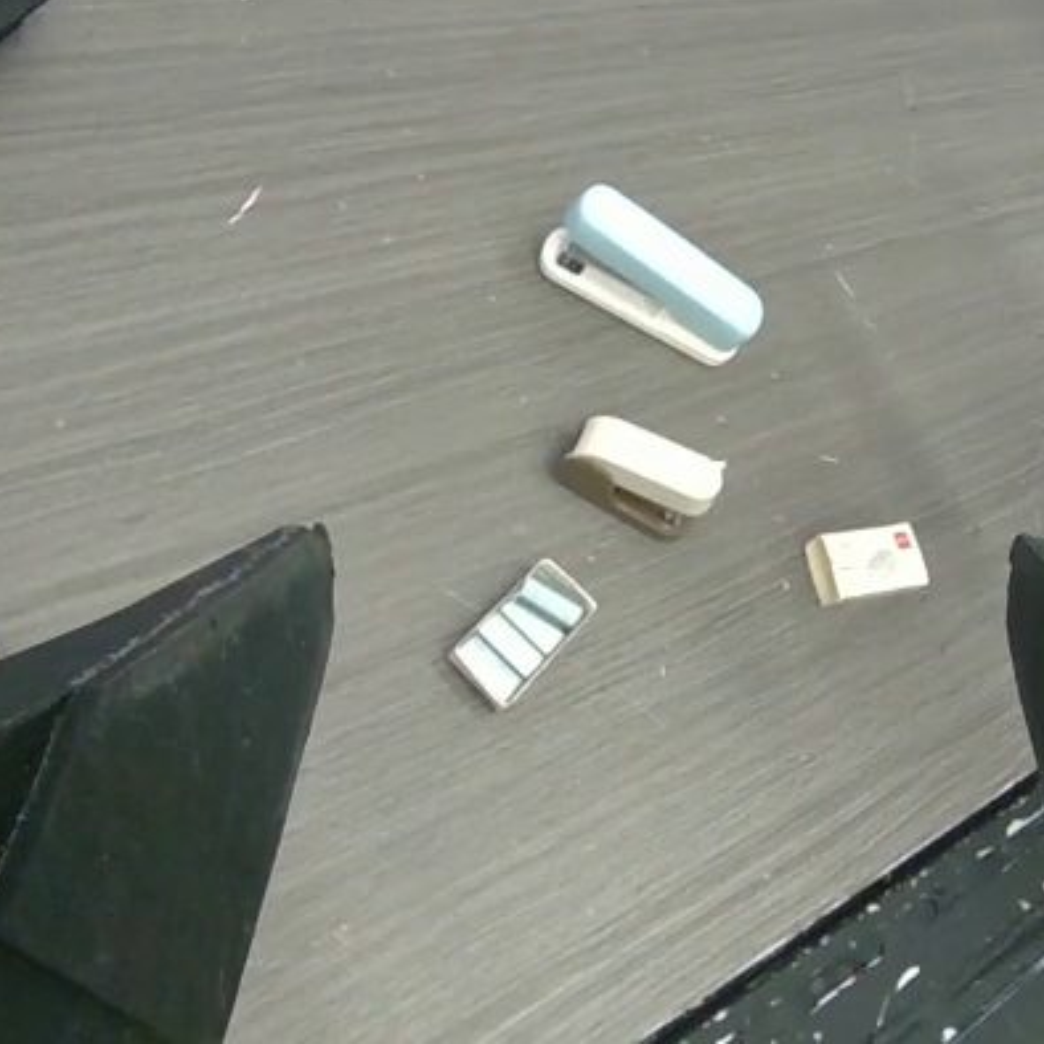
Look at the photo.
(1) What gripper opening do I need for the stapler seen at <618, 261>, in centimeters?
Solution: 4.9 cm
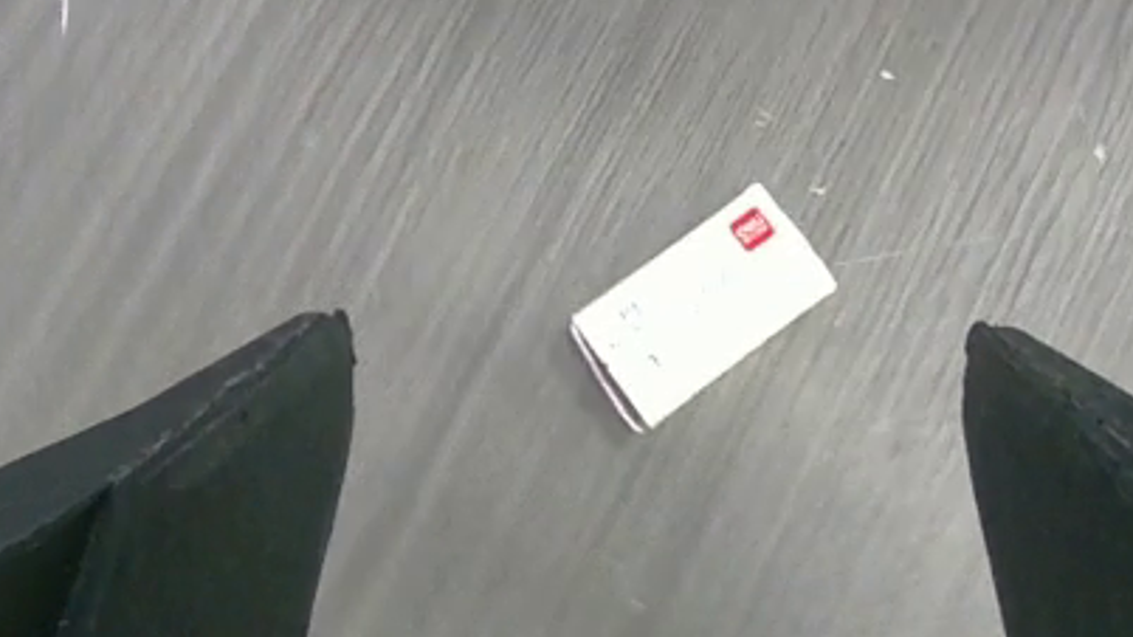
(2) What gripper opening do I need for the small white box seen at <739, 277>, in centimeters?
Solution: 2.9 cm
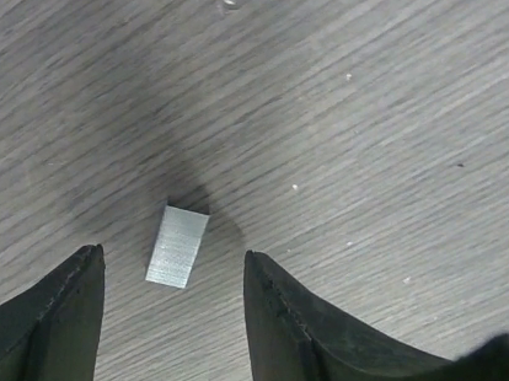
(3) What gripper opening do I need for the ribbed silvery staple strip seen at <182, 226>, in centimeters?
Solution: 1.2 cm
